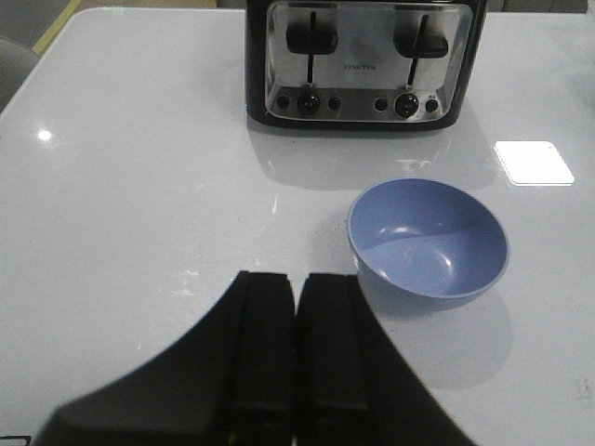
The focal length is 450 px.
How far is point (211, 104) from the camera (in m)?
0.612
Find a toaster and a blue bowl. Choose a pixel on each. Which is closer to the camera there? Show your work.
Toaster: pixel (373, 65), depth ≈ 50.7 cm
Blue bowl: pixel (430, 246), depth ≈ 44.0 cm
Comparison: 44.0 < 50.7
Closer to the camera: blue bowl
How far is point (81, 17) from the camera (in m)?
0.785
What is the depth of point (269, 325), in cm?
9.2
